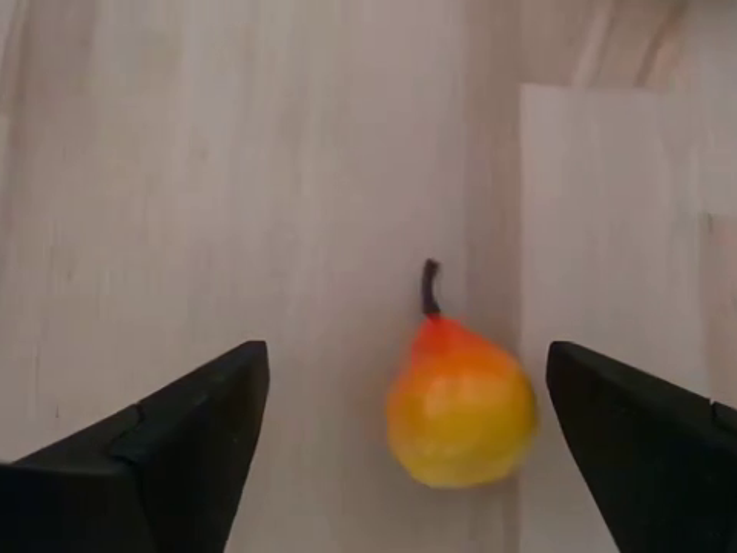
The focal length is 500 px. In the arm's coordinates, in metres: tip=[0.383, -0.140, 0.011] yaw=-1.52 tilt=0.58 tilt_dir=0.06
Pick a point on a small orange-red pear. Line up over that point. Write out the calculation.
Small orange-red pear: at (459, 407)
Going straight down, the gripper lands at: (412, 367)
Offset right in the picture ≈ 0.008 m
Offset up in the picture ≈ -0.008 m
Picture right, in the arm's axes = (cos(yaw), sin(yaw)) = (cos(-1.52), sin(-1.52)) = (0.051, -0.999)
Picture up, in the arm's axes = (-sin(yaw), cos(yaw)) = (0.999, 0.051)
Move = offset right * picture right + offset up * picture up = 0.008 * (0.051, -0.999) + (-0.008) * (0.999, 0.051) = (-0.008, -0.008) m
Target = tip + move = (0.383, -0.140) + (-0.008, -0.008) = (0.375, -0.148) m
Length of the move = sqrt((-0.008)^2 + (-0.008)^2) = 0.011 m
Lined up before moving (within 0.02 m)? 0.011 < 0.02, so yes
